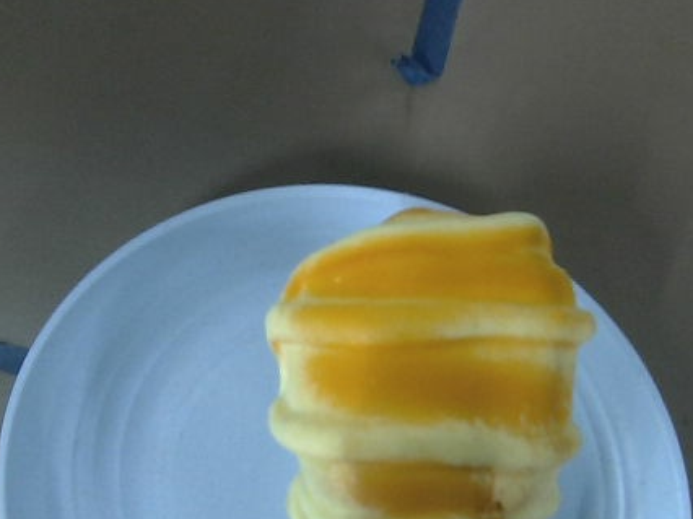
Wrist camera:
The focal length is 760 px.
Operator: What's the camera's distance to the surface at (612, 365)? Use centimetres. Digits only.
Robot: 20.6
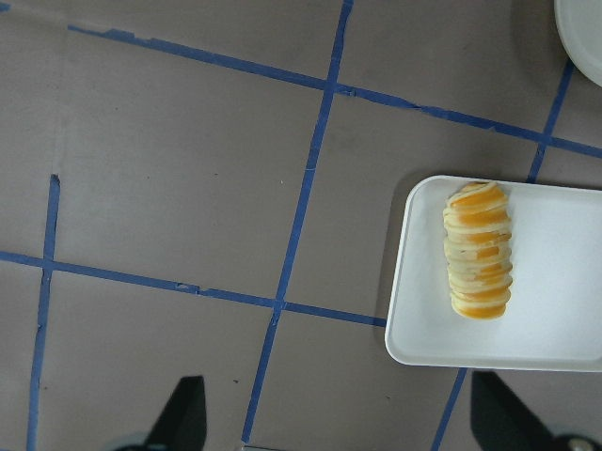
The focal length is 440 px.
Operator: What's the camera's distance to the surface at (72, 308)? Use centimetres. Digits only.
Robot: 46.6
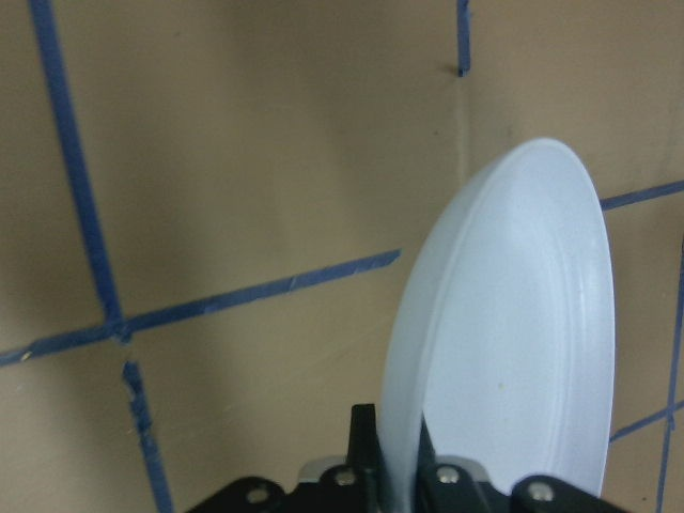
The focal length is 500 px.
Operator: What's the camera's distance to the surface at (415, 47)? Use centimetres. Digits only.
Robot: 31.7
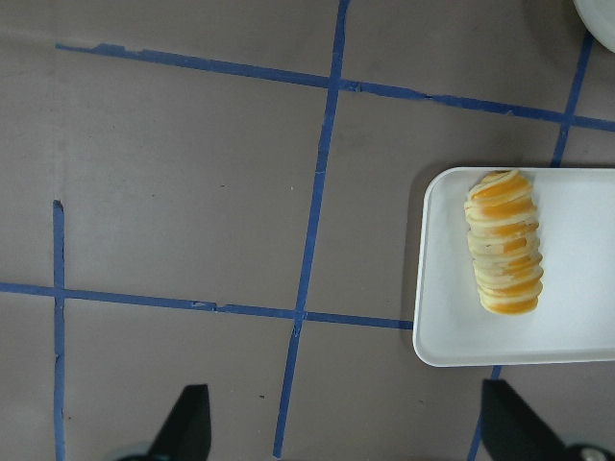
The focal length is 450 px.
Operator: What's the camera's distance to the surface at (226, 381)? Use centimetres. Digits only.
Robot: 48.9
